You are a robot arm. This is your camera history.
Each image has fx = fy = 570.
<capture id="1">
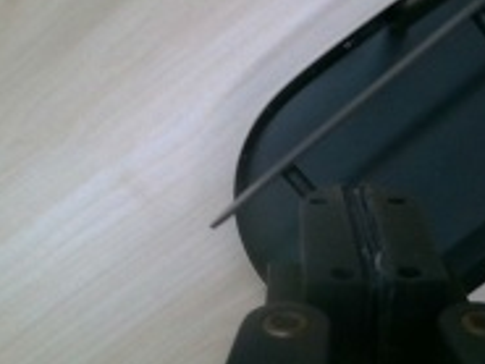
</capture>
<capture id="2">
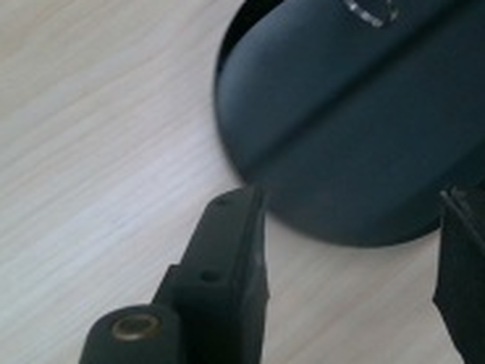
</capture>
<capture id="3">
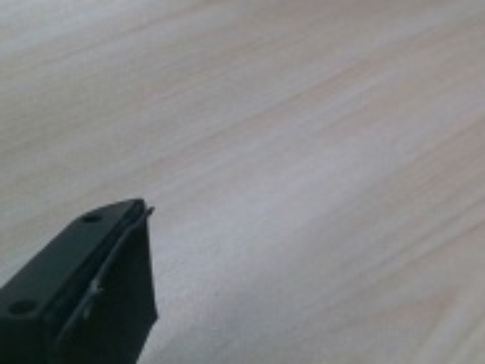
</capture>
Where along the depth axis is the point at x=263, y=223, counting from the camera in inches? 6.0
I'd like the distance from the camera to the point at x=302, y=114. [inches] 6.8
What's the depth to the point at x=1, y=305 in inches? 2.7
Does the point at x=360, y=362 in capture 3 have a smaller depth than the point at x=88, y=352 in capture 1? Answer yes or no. yes
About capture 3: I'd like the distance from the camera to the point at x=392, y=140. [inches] 6.8
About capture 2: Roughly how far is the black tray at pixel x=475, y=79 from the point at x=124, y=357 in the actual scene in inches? 11.7
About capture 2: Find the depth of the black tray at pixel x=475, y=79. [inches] 12.3
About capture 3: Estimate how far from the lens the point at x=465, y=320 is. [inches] 5.7
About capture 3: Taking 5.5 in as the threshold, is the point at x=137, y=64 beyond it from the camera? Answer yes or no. yes
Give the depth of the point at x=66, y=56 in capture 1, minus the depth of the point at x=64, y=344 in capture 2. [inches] 2.1
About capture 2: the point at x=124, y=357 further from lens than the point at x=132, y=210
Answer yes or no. no
